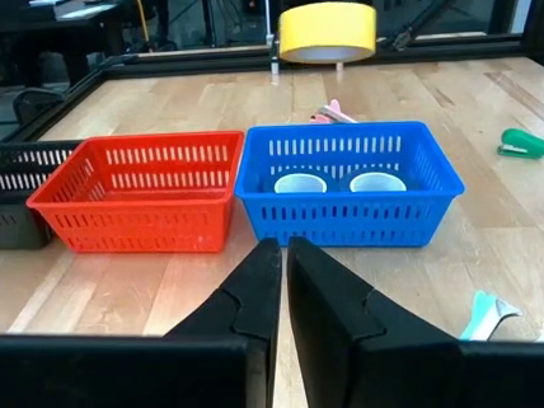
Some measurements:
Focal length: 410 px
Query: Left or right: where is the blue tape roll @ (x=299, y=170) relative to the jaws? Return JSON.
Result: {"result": "right"}
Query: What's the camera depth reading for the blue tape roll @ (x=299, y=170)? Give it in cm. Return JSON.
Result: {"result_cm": 38}
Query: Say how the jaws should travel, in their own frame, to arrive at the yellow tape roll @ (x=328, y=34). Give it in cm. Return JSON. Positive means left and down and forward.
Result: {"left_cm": -4, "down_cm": -6, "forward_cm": 17}
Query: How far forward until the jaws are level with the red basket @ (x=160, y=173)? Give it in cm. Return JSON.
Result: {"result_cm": 28}
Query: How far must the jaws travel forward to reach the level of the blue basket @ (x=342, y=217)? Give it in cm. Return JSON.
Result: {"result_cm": 17}
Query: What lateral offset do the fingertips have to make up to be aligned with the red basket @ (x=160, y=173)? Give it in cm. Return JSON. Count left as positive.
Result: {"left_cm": 9}
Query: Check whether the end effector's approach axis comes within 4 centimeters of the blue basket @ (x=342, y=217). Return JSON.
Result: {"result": false}
